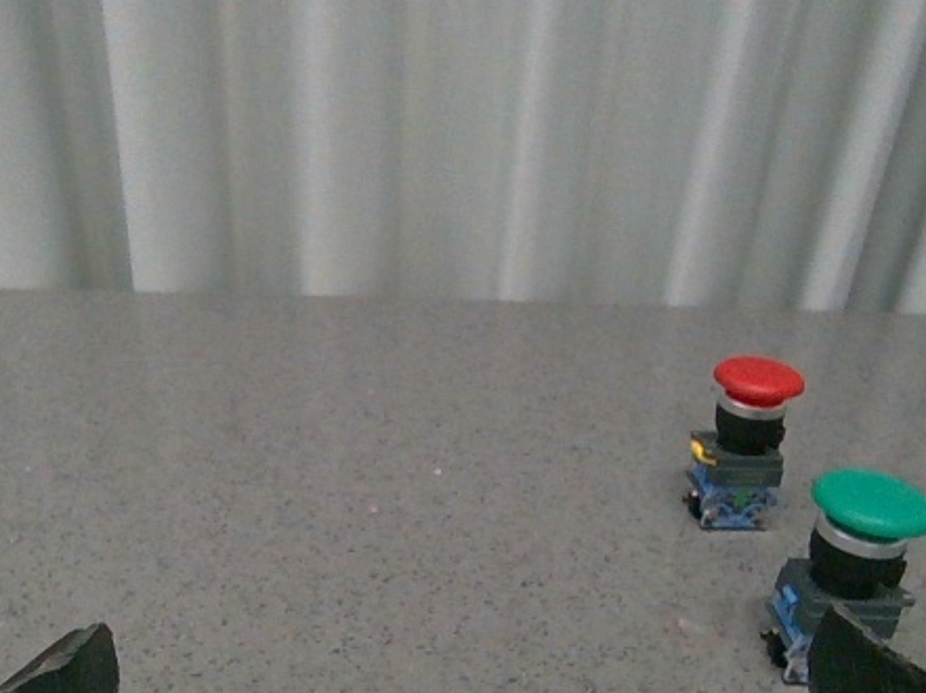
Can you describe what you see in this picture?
Two push buttons, one with a red cap and one with a green cap, stand on a speckled grey surface in front of a pale curtain-like backdrop, with dark gripper tips at the bottom corners.
Estimate how far the green button at (x=853, y=563) sits to the left or right of the gripper tips. Reply in plain English.
Probably 6.1 in to the right.
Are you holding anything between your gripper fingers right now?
No, there is nothing held between my gripper fingers.
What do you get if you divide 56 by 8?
Seven
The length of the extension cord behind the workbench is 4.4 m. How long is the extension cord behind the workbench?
4.4 m
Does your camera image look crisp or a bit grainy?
It looks a bit grainy and soft.
